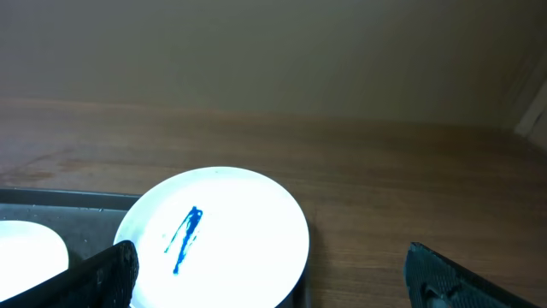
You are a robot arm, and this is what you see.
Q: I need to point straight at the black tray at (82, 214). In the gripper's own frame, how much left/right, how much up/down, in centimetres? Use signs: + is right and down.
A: [-22.0, 12.6]
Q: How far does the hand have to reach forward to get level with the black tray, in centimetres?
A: 18.8
